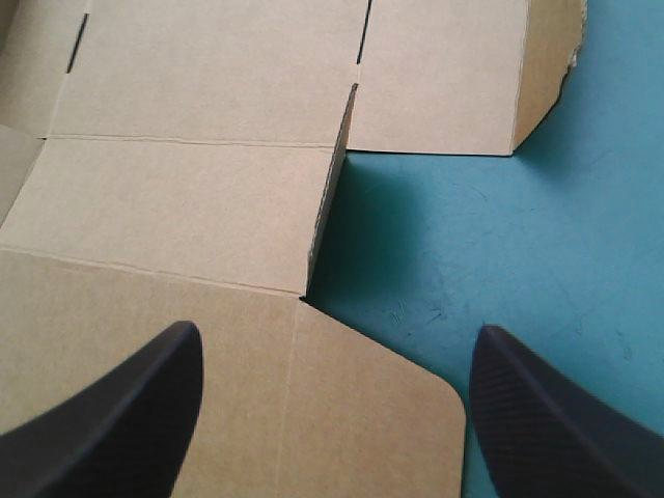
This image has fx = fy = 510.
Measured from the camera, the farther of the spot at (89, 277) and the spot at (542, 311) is the spot at (89, 277).
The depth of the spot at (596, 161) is 26.6 cm.
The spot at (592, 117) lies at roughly 27.2 cm from the camera.
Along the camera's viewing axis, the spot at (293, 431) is 29.5 cm out.
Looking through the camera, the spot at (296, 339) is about 30.8 cm away.
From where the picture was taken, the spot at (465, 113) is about 29.9 cm away.
